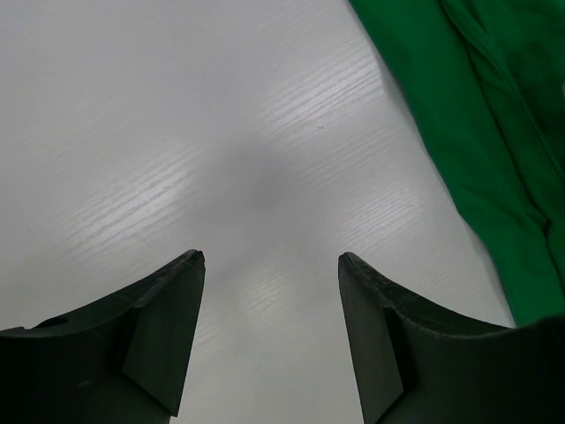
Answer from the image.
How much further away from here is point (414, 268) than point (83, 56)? 2.5 inches.
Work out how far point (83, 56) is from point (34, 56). 1.1 inches.
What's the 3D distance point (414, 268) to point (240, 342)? 6.1 inches.
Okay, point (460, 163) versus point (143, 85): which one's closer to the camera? Point (143, 85).
